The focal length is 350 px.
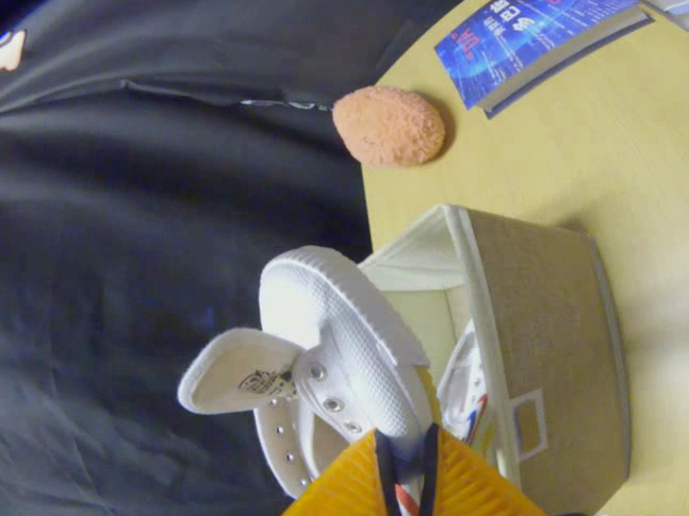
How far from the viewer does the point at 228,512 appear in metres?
0.51

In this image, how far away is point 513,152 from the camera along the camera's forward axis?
0.34 meters

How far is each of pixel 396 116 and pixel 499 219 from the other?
0.29m

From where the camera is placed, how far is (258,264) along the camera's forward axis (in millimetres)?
665

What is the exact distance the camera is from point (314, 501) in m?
0.08

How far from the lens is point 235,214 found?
66.6 centimetres

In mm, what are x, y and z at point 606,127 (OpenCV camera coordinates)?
(230, -153, 236)

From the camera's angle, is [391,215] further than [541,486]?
Yes

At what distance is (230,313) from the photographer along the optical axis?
629mm

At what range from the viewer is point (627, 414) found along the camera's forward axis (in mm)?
200

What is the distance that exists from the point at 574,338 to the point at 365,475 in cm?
18.4

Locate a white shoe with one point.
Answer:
[338,352]

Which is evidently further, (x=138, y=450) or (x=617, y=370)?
(x=138, y=450)

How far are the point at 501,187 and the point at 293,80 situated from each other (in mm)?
558

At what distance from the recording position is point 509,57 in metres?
0.30

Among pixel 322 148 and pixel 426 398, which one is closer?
pixel 426 398

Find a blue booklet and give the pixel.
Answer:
(535, 34)

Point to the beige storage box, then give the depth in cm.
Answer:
(551,352), 17.8 cm

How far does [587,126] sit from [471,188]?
0.18 meters

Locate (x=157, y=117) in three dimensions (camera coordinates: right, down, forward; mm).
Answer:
(-410, -351, 606)
